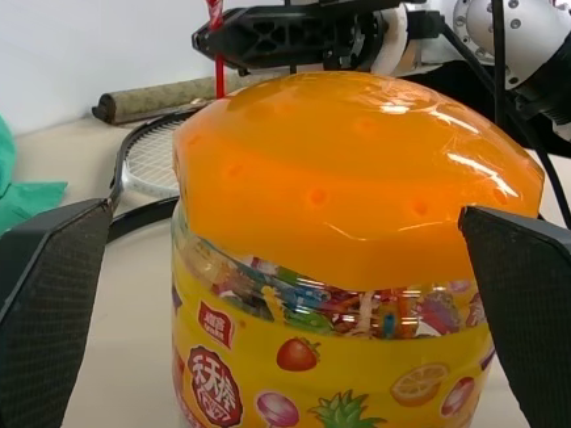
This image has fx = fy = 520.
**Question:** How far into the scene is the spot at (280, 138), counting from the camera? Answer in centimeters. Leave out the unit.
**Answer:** 14.8

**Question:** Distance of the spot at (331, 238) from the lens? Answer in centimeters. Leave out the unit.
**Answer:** 12.6

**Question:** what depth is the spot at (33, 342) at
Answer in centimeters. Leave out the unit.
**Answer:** 6.6

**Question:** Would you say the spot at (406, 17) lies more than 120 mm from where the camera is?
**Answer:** yep

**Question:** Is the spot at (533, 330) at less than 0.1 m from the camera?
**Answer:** yep

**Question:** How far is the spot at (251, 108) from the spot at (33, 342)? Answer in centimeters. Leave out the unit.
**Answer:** 11.4

